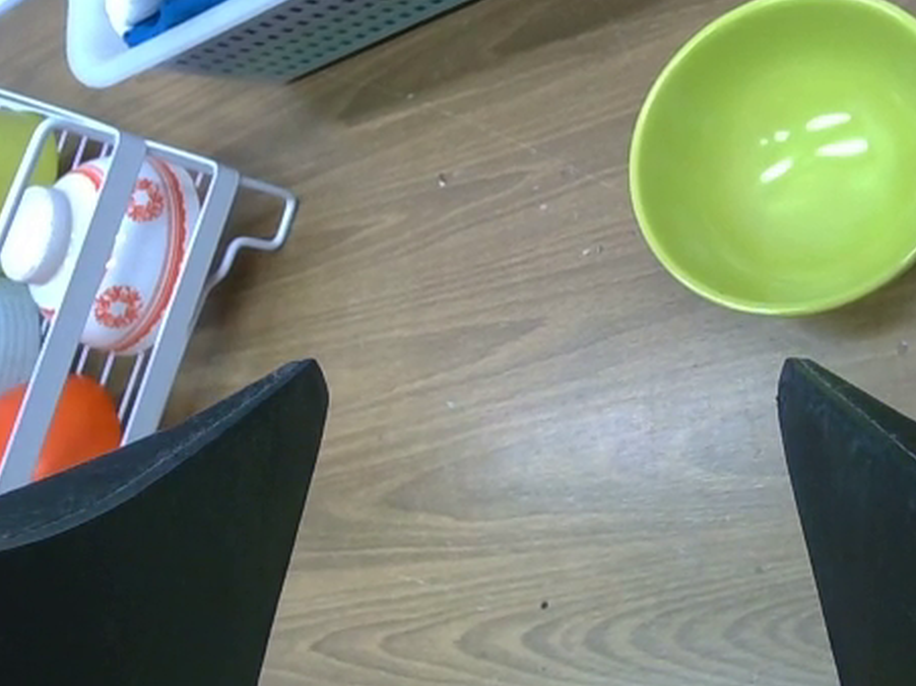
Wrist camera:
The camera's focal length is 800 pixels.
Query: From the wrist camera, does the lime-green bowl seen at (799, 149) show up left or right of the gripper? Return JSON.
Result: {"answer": "right"}
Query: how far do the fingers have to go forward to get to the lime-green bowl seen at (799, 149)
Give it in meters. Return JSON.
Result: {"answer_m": 0.146}
